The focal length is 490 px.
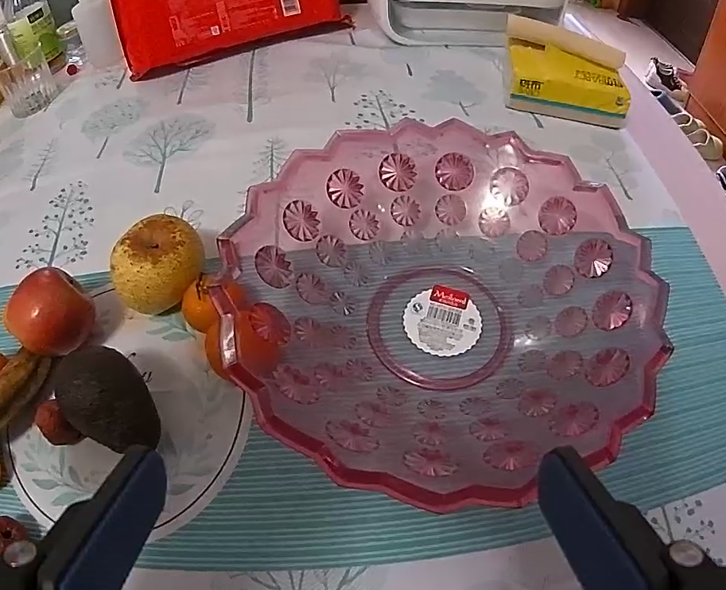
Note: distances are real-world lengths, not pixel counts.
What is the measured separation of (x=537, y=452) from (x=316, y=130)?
36.2 cm

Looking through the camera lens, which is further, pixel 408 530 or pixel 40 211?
pixel 40 211

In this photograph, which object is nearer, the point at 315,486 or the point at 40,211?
the point at 315,486

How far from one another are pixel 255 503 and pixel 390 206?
0.749 feet

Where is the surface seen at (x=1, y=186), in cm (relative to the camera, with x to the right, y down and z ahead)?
(-42.2, -13.3, 44.5)

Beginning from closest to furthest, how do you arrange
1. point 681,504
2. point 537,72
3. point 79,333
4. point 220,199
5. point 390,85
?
point 681,504 < point 79,333 < point 220,199 < point 537,72 < point 390,85

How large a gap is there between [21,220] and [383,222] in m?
0.370

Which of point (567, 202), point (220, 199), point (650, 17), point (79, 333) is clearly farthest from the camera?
point (650, 17)

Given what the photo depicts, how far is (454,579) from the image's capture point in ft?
0.777

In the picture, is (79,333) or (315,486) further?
(79,333)

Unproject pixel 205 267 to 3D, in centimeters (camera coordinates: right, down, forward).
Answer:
(-12.2, -2.2, 36.5)

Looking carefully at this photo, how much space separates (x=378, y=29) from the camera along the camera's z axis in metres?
0.599

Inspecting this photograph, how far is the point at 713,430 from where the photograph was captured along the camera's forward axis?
0.907ft

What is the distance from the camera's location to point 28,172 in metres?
0.454

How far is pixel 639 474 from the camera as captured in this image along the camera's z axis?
264mm

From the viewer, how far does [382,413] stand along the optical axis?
0.271 metres

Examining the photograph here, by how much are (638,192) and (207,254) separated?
401 millimetres

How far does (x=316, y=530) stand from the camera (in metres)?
0.255

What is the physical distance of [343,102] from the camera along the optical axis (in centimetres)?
49.0

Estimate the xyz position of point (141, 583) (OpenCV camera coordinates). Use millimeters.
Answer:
(-132, 171, 231)

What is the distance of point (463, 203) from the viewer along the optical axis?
361 millimetres

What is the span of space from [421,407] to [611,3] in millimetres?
3493

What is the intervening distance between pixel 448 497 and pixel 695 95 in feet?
7.833
